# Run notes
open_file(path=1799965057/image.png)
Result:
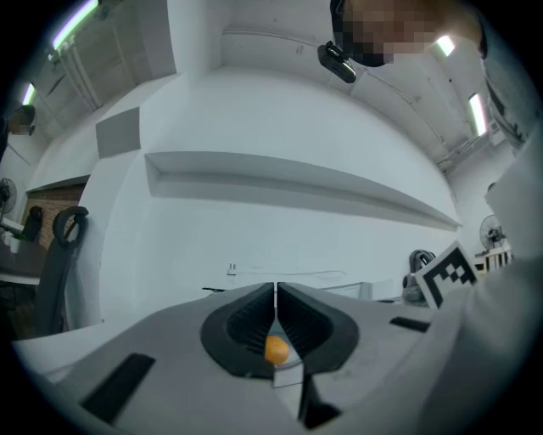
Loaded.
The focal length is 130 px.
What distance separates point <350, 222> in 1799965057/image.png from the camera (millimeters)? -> 655
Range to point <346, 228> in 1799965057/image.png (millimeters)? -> 640
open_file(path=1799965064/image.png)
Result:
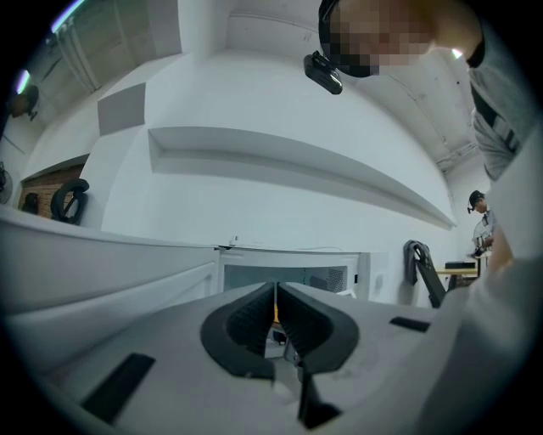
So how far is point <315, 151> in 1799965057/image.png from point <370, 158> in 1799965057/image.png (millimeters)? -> 404
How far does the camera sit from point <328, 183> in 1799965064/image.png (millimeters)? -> 680
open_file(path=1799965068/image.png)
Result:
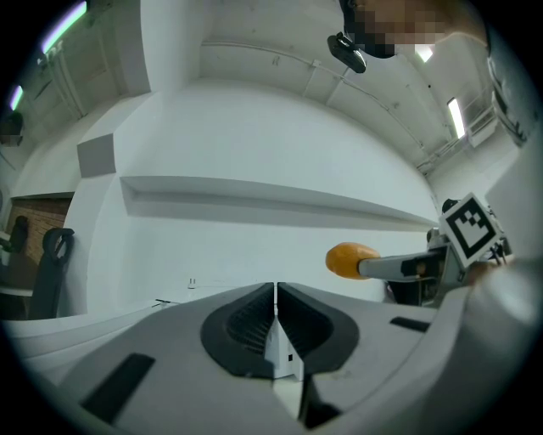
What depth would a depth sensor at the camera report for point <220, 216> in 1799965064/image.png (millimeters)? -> 527
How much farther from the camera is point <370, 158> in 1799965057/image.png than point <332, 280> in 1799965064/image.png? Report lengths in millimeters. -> 300
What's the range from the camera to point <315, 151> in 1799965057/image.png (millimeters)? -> 549
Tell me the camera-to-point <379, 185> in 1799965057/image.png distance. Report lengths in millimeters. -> 605
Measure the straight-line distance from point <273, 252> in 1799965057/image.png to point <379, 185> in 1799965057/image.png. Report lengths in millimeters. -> 704
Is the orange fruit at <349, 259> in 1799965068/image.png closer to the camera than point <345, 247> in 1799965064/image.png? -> yep
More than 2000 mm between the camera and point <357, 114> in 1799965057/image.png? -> nope
